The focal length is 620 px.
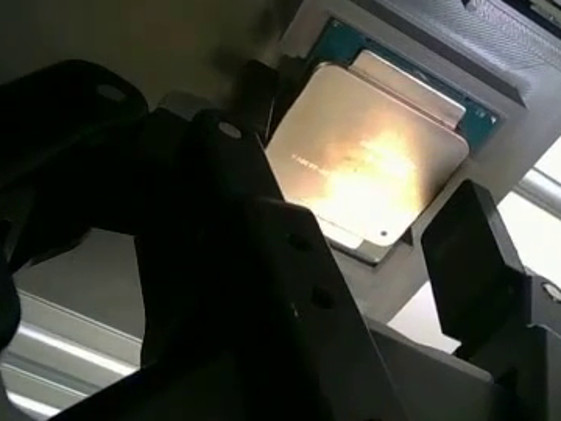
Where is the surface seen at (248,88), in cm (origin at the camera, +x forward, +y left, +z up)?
(14.1, 0.7, 2.8)

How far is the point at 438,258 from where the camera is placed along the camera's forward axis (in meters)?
0.141

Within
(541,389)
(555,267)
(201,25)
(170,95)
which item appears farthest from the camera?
(555,267)

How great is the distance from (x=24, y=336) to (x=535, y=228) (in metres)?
0.175

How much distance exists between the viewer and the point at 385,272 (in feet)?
0.590

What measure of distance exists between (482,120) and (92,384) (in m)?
0.174

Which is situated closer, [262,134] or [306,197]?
[262,134]

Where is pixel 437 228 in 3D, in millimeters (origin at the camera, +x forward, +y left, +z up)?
(148, -38, -4)

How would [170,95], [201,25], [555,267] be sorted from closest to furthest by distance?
[170,95], [201,25], [555,267]

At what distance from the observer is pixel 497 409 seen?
0.086 m

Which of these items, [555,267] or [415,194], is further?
[555,267]

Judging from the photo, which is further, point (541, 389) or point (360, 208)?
point (360, 208)

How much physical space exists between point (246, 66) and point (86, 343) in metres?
0.126

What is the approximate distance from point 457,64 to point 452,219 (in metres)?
0.036

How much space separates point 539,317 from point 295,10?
84mm

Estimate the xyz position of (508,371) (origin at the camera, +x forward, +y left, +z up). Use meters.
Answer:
(0.094, -0.035, -0.025)

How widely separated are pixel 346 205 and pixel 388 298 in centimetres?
4.8

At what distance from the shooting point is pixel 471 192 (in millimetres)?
142

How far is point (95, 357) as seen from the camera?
0.229 m

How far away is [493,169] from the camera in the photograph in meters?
0.157

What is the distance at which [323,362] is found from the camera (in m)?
0.069

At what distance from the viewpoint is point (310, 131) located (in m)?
0.141

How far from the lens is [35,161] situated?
85 millimetres
